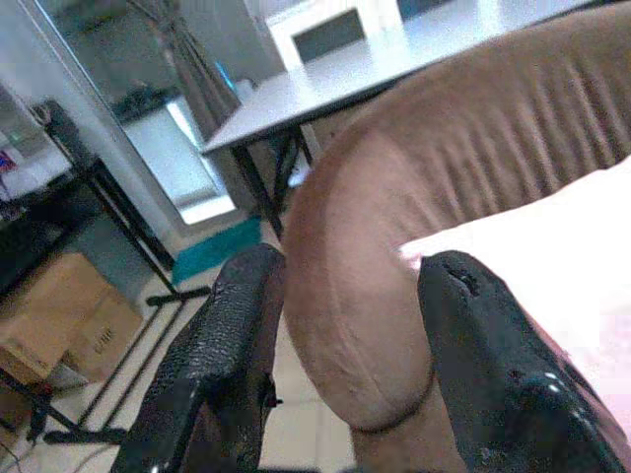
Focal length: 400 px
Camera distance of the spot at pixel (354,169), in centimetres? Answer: It's 60.9 centimetres away.
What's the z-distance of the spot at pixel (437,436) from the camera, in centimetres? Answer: Depth: 53.1 centimetres.
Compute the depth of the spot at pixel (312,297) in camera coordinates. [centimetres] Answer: Its depth is about 52.3 centimetres.
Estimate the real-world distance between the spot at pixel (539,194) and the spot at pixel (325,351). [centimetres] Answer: Around 41.3 centimetres, point to point.
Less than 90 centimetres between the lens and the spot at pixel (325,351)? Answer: Yes
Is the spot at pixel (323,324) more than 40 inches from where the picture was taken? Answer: No
